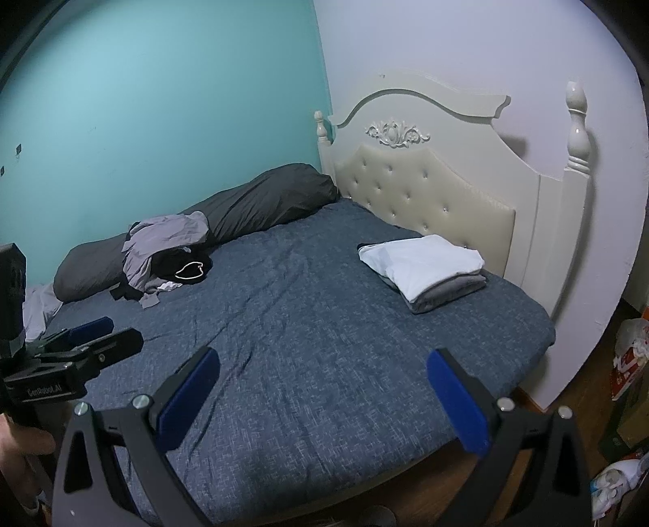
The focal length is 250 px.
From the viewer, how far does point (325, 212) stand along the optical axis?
1311 mm

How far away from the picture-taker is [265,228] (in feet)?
4.17

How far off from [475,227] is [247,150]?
4.248 feet

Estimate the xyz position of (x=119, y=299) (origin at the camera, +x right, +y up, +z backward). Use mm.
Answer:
(-959, -111, -878)

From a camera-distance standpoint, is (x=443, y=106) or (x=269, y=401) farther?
(x=443, y=106)

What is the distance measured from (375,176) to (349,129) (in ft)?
1.02

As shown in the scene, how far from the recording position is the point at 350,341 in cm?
56.3

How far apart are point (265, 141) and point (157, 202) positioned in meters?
0.76

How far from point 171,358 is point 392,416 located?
1.952ft

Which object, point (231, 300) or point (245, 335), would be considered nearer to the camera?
point (245, 335)

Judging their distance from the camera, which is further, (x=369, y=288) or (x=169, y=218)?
(x=169, y=218)

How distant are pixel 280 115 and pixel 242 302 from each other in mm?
1199

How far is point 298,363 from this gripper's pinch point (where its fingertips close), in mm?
440

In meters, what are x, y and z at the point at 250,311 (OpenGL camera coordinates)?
(-0.218, -0.109, -0.733)

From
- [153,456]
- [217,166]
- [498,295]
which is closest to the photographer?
[153,456]

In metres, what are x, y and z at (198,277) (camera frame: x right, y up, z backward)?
(-0.507, -0.004, -0.935)

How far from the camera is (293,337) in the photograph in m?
0.61

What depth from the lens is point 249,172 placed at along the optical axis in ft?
4.52

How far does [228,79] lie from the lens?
3.454ft

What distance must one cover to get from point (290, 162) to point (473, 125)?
1182 millimetres

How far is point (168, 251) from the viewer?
0.94 m

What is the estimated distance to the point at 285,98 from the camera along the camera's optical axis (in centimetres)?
124.0

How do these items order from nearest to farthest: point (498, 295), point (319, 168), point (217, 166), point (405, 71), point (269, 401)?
point (269, 401) → point (498, 295) → point (405, 71) → point (217, 166) → point (319, 168)

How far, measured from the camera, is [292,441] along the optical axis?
1.190 feet

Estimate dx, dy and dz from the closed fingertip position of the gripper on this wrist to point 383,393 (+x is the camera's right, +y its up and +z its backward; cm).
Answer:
(11.7, -18.6, -28.9)

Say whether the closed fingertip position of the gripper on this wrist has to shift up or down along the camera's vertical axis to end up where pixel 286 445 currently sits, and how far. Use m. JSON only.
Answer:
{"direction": "down", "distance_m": 0.265}

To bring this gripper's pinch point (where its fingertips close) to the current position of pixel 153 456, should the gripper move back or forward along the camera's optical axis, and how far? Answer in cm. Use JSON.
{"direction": "back", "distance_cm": 8.3}
